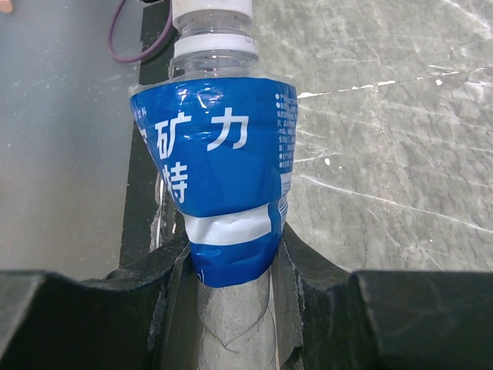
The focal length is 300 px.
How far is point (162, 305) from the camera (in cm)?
7.3
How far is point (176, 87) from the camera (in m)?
0.089
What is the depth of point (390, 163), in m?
0.308
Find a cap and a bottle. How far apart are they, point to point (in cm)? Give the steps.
Cap: at (209, 42), depth ≈ 10.1 cm
Bottle: at (218, 125), depth ≈ 8.8 cm
Difference in the image plane ≈ 3.1 cm
Depth difference = 10.1 - 8.8 = 1.3 cm
Total distance = √(difference in the image plane² + depth difference²) = √(3.1² + 1.3²) = 3.4 cm
